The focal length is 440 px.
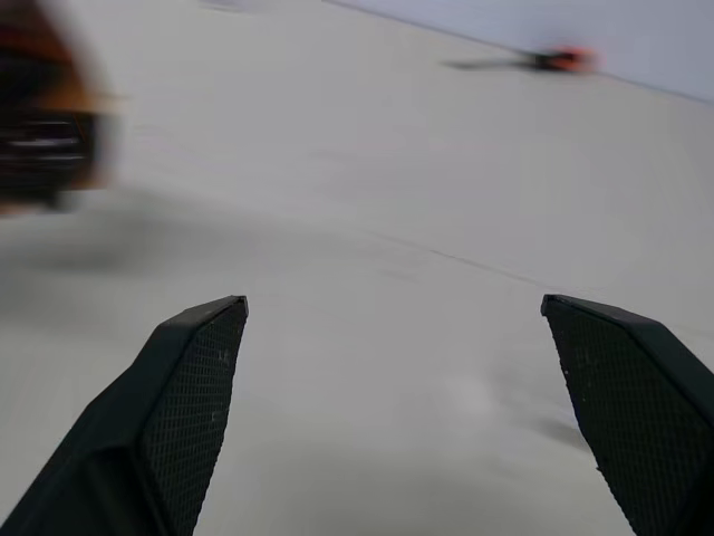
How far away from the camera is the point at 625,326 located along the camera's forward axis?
0.244 feet

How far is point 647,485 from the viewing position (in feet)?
0.22

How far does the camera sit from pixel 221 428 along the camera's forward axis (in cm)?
8.4

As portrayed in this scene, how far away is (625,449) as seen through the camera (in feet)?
0.24

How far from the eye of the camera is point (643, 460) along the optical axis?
2.70 inches

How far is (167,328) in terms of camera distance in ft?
0.25

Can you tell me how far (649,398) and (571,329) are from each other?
0.078 feet

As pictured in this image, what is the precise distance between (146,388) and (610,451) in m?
0.08

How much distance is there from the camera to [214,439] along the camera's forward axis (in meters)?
0.08

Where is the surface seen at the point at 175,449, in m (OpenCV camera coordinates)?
(-0.026, 0.027, 0.065)

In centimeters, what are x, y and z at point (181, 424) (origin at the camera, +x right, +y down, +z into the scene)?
(-2.6, 2.4, 6.7)

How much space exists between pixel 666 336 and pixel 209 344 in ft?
0.26

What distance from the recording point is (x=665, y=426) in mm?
64

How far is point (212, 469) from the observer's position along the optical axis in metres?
0.08

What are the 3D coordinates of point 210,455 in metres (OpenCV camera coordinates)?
(-0.025, 0.033, 0.078)
